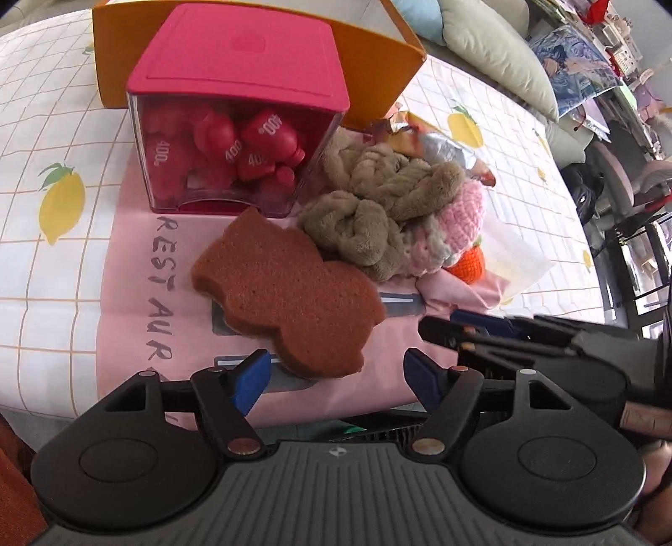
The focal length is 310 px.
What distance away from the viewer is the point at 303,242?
19.7 centimetres

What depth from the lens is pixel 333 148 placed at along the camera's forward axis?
21.5cm

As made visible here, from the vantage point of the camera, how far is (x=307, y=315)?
0.589ft

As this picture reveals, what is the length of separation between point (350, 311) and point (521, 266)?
0.184 meters

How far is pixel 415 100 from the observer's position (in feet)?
1.245

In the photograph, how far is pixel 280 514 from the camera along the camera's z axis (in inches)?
1.65

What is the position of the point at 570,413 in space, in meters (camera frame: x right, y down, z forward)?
(0.062, 0.035, 0.060)

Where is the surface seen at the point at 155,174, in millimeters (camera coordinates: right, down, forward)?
(-115, -68, 166)

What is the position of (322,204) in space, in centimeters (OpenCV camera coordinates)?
(-1.0, -5.2, 20.7)

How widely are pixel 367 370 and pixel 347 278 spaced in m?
0.071

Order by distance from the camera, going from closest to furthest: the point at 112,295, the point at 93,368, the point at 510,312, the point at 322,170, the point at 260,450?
the point at 260,450
the point at 93,368
the point at 112,295
the point at 322,170
the point at 510,312

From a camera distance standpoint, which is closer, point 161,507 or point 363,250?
point 161,507

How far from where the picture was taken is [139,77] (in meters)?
0.103

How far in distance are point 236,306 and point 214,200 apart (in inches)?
3.41

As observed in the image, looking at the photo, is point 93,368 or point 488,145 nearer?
point 93,368

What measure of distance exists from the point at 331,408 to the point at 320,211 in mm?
132

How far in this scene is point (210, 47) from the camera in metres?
0.124

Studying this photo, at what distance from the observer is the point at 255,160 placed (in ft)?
0.588

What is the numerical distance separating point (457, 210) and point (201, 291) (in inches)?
6.87

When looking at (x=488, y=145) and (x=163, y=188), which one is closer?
(x=163, y=188)

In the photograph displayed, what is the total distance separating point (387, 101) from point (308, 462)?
303 millimetres

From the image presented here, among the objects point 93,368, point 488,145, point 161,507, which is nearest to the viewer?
point 161,507

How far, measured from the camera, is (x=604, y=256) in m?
1.546
